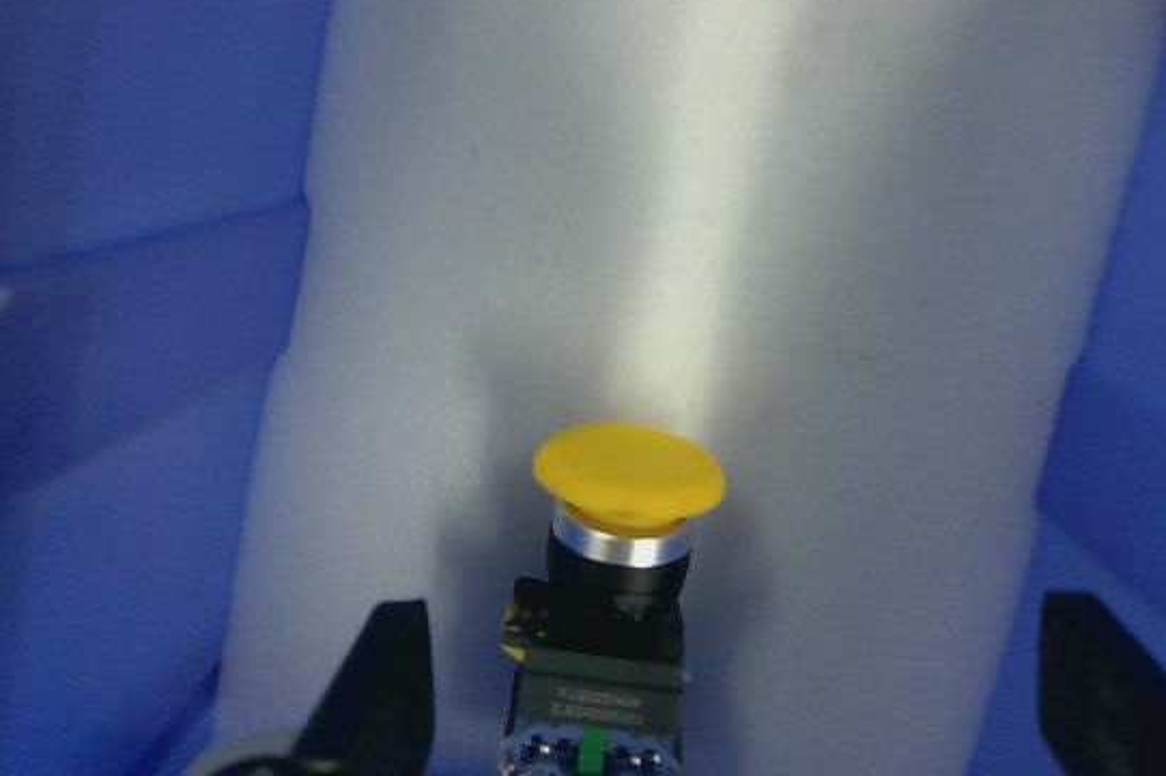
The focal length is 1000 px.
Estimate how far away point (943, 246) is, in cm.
21.8
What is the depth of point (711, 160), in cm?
21.5
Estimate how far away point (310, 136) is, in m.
0.210
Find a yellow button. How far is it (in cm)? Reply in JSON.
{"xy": [635, 480], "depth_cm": 19.9}
